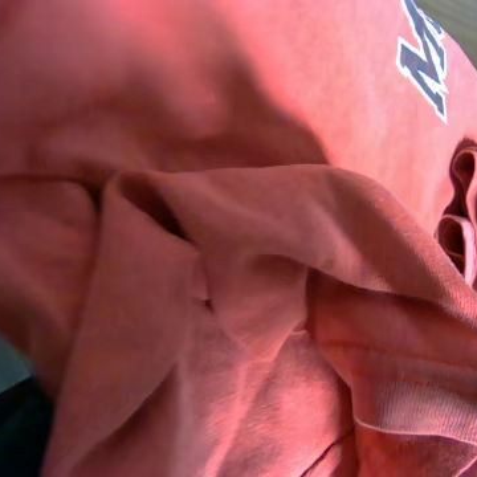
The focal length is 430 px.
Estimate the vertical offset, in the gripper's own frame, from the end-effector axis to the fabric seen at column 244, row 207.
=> up: 3.5 centimeters
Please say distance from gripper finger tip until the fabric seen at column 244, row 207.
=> 4.2 centimeters
